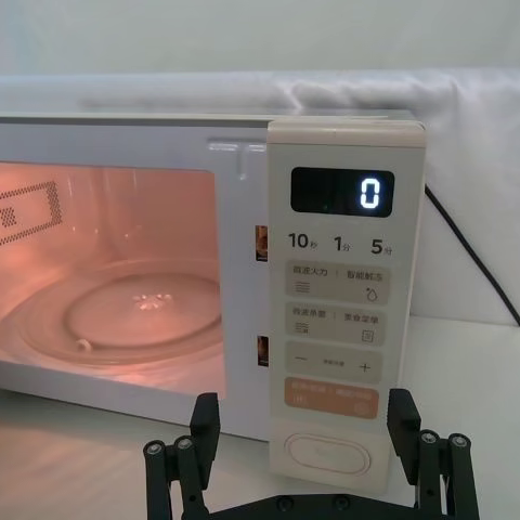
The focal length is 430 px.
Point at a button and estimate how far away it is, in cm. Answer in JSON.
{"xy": [326, 453], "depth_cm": 28.4}
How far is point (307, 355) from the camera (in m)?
0.260
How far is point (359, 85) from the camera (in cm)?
47.1
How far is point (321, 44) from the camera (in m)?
0.584
